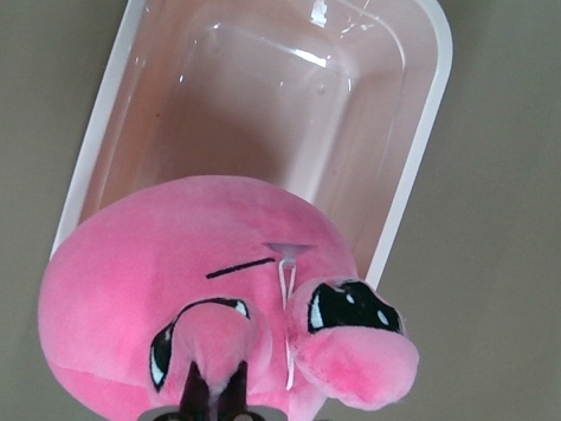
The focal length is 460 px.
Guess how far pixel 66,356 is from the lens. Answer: 211 mm, roughly.
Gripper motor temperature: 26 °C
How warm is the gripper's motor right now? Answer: The gripper motor is at 26 °C.
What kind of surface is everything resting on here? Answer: Everything is resting on a plain, flat, greyish-brown surface.
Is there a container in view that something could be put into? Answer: Yes, there is.
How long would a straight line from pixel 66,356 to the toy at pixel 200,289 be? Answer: Approximately 73 mm.
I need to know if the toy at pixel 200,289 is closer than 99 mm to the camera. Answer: Nope
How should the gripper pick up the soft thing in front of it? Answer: Squeeze gently on a fold of fabric.
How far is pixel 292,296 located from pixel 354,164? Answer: ~253 mm
